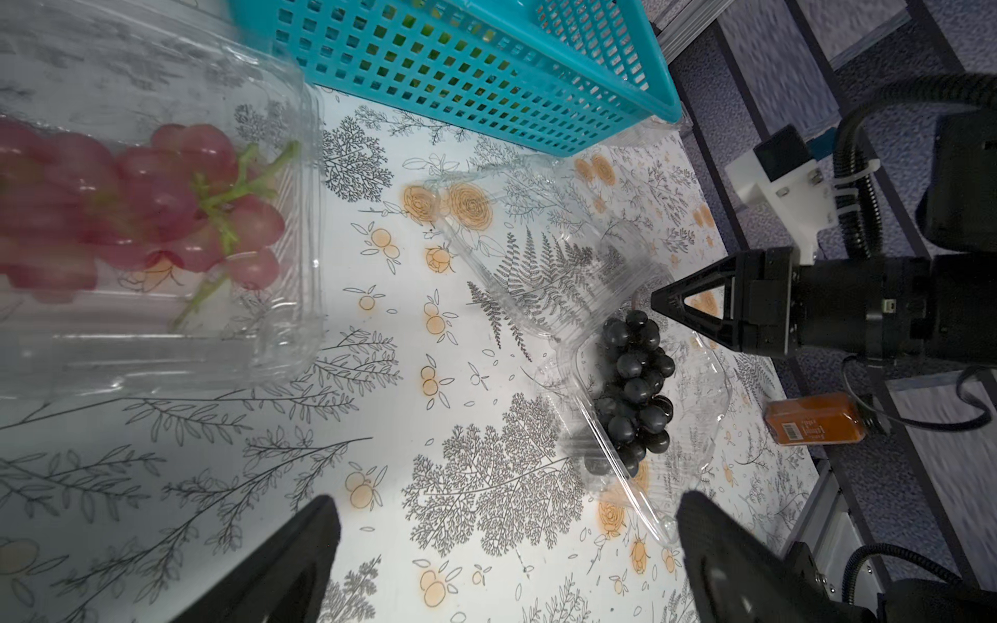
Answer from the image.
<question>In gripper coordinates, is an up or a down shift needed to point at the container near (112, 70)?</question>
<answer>up</answer>
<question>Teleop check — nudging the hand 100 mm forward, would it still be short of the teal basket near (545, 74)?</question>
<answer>Yep.</answer>
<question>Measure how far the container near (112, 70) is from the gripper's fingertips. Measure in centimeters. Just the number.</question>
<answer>25.2</answer>
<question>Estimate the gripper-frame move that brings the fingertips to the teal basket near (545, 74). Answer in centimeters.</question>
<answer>right 2.8, up 11.4 and forward 21.6</answer>
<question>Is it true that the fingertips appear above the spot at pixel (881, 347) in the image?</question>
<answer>Nope.</answer>
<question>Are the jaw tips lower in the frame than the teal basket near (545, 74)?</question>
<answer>Yep.</answer>
